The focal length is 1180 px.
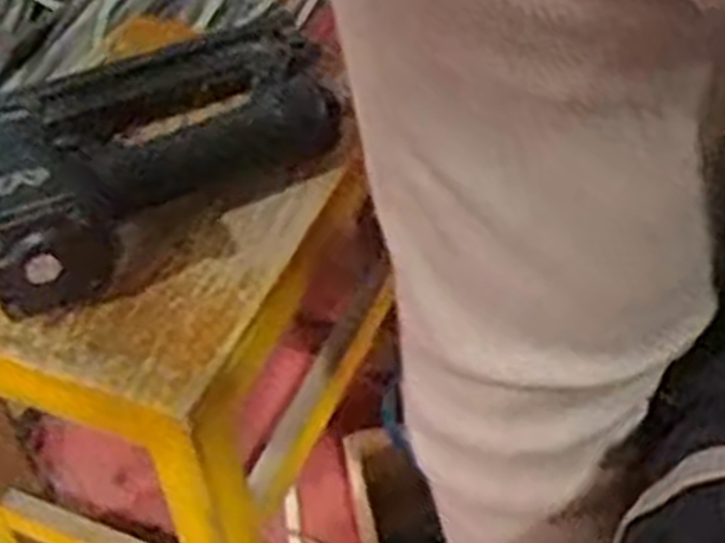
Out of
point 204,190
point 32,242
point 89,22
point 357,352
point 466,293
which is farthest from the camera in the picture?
point 89,22

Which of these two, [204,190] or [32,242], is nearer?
[32,242]

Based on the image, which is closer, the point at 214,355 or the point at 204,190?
the point at 214,355

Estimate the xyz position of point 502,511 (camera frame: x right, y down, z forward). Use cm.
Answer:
(4.3, 7.5, 37.4)

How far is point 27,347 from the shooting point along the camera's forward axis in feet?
1.86

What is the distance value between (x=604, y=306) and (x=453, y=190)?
5.5cm

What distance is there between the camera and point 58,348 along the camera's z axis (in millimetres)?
571

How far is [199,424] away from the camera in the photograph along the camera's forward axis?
551mm

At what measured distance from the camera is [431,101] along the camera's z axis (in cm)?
26.6

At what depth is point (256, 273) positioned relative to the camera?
597 millimetres

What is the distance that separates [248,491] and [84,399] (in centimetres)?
11.4

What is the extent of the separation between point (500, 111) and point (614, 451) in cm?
15.5

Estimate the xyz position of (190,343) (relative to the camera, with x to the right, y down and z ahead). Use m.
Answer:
(-0.082, 0.035, 0.563)

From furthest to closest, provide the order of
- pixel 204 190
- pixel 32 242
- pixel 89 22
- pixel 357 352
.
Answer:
pixel 89 22
pixel 357 352
pixel 204 190
pixel 32 242

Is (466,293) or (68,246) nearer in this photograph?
(466,293)

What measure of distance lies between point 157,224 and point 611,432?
312 millimetres

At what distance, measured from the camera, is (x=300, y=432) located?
2.250 feet

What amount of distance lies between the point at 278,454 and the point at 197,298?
0.13m

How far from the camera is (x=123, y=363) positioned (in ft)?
1.85

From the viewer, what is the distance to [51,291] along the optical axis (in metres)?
0.57

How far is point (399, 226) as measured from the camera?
0.32 meters

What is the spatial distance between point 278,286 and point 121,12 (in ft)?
2.28

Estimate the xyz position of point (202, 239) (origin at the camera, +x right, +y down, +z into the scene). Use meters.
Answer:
(-0.083, -0.017, 0.610)
